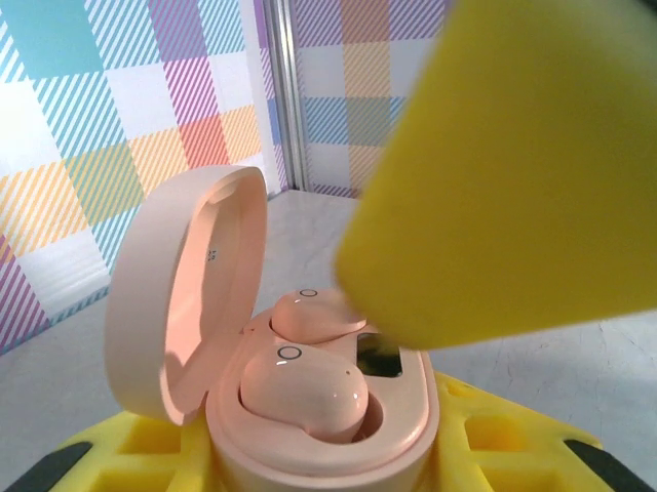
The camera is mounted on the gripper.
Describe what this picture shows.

A pink case with its lid up and two pink earbuds inside sits on a grey surface among yellow gripper parts, with a large blurry yellow object close to the camera and colourful checked panels behind.

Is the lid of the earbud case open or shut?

Open

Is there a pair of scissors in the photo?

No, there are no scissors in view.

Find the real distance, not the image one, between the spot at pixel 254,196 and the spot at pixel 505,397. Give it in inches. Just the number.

12.3

